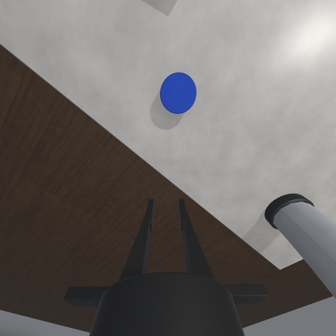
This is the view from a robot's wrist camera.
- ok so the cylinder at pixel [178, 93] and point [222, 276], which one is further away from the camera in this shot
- point [222, 276]
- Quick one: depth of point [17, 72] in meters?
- 0.899 metres
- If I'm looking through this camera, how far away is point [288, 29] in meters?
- 0.170 metres
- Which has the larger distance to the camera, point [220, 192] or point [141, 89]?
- point [220, 192]
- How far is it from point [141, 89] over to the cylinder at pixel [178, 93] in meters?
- 0.057 metres
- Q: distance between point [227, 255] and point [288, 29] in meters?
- 2.243 metres
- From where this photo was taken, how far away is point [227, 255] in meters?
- 1.820 metres
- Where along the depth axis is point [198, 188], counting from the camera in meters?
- 0.271 metres
